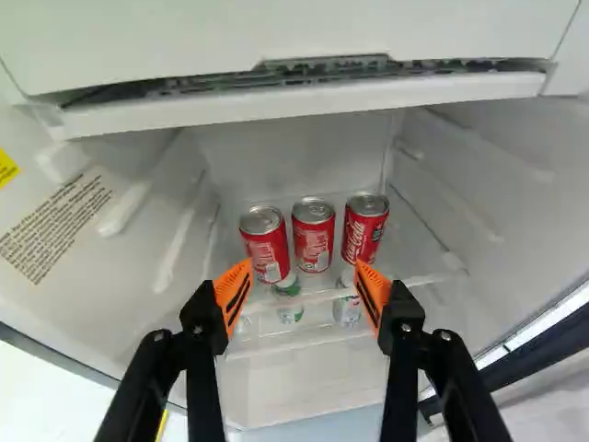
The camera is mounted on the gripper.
* **breadth of the red can located at <262, 226>:** 5.3 centimeters
* **nearest pick (the fridge located at <152, 124>, the red can located at <262, 226>):** The fridge
